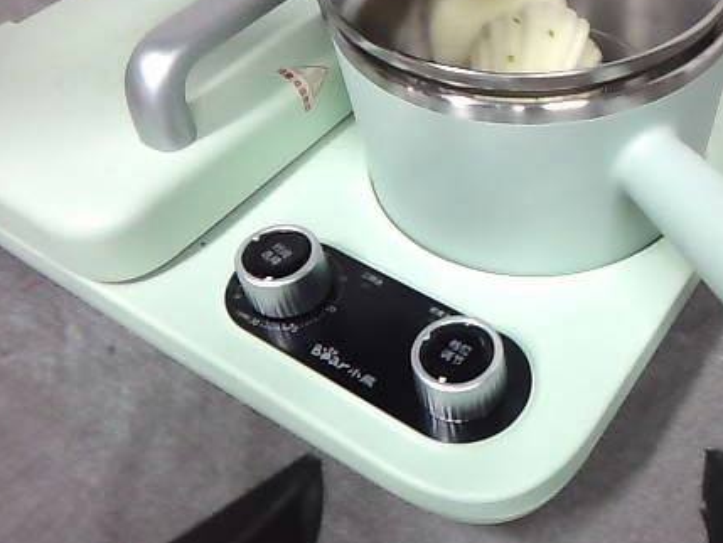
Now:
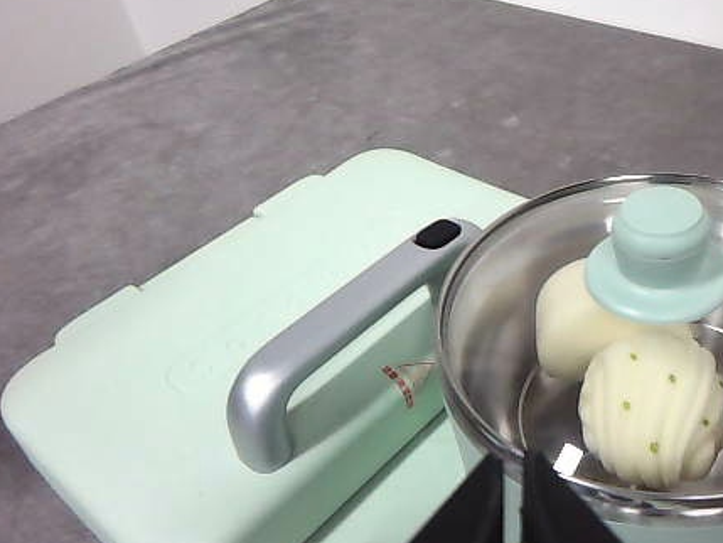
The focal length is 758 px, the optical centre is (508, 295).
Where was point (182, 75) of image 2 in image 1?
out of view
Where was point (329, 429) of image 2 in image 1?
[229, 118]
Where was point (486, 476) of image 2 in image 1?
on the gripper
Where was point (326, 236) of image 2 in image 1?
out of view
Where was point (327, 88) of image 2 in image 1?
out of view
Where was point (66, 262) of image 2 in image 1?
out of view
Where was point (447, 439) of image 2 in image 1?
[346, 145]
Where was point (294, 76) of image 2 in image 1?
out of view
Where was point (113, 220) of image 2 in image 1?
out of view
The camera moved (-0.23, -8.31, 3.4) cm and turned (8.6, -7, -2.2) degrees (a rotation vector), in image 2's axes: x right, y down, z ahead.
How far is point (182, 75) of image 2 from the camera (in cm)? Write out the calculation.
Same point in image 1: out of view, so can't triangulate
Estimated depth ≈ 79.0 cm
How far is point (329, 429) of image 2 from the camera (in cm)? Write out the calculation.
Same point in image 1: (229, 118)
Lens distortion: small
Without the rotation = (229, 118) rotated by (-8.6, 7, 2.2) degrees = (340, 231)
Parallax in y = 231 - 429 = -198 px
Pixels from centre = 231 - 295 = -64 px
Depth = (focal length * move down - pixels from centre * move ahead) / parallax = (758 * (-8.31) - (-64) * 3.4) / (-198) = (-6298.98 - (-217.6)) / (-198) = -6081.38 / (-198) = 30.7 cm
